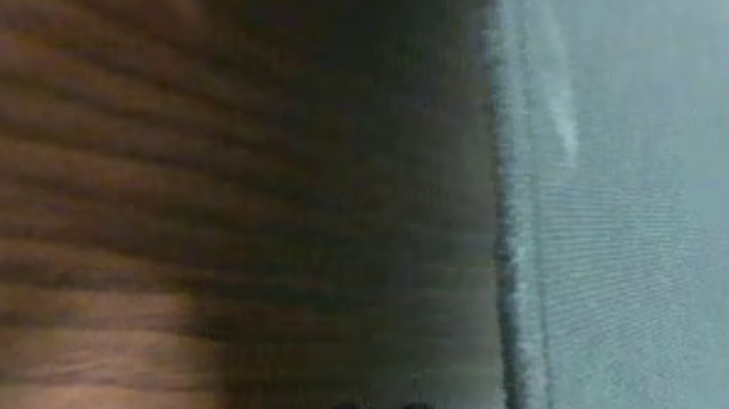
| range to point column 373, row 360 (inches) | 6.8 |
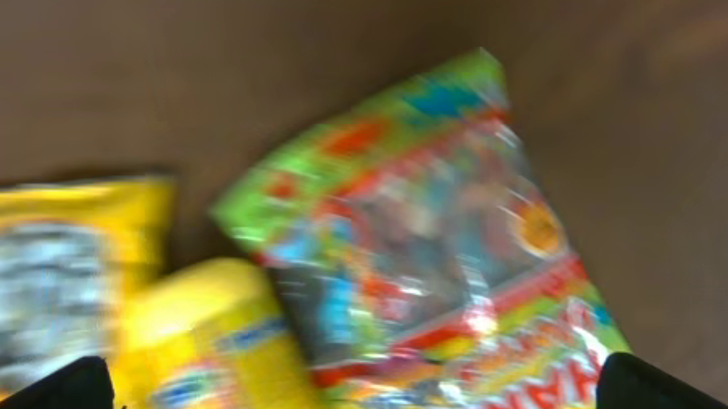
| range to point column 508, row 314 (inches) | 9.4 |
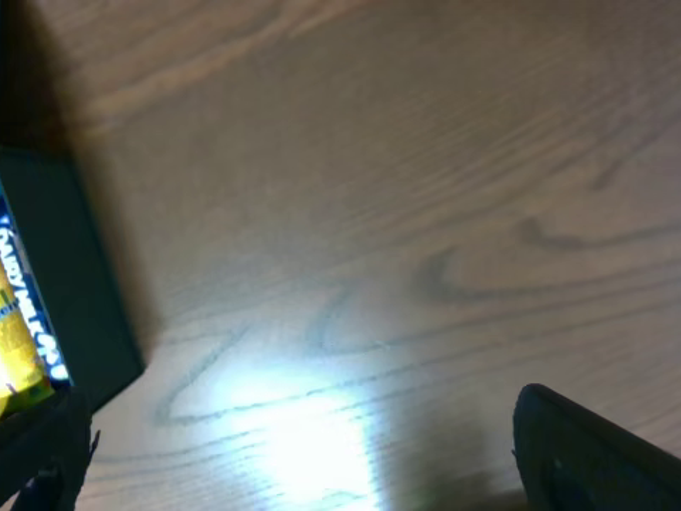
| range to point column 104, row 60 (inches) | 12.9 |
